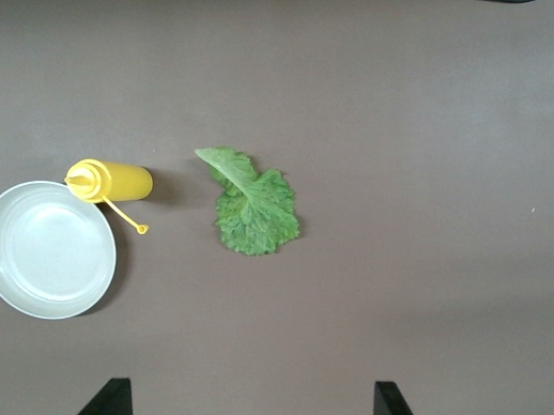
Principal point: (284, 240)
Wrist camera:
**Question:** Output the position of the yellow squeeze bottle minus the position of the fingertips, along camera axes x right, y up, z backward, in mm.
**Answer:** [-190, 124, -274]

**Question:** Assuming camera axes x right, y up, z backward, what's the position vector of the green lettuce leaf with respect to the gripper fingertips, in mm?
**Answer:** [-28, 85, -408]

